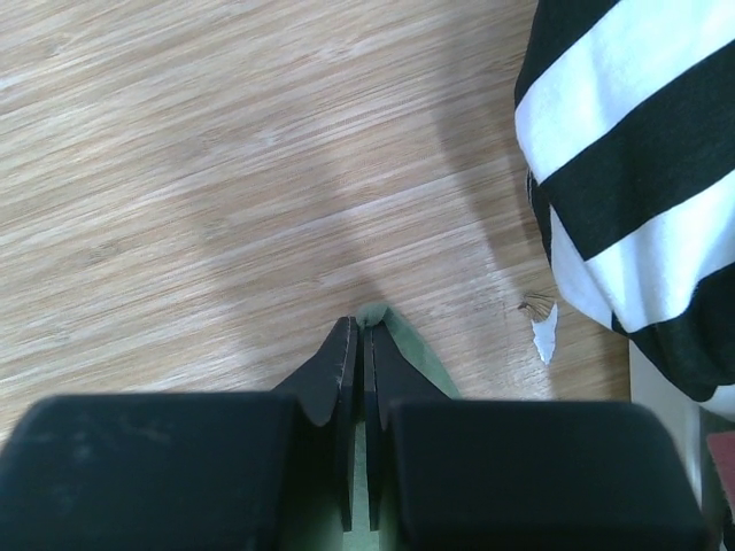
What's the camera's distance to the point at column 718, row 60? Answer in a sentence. In camera coordinates, the point at column 718, row 60 has a depth of 0.074m.
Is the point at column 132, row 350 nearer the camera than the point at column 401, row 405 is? no
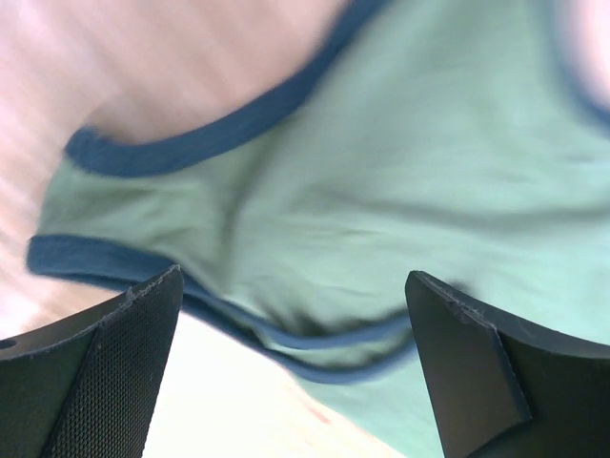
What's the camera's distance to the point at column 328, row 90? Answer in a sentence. In camera coordinates, the point at column 328, row 90 has a depth of 0.196m.
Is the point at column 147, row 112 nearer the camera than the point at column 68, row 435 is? no
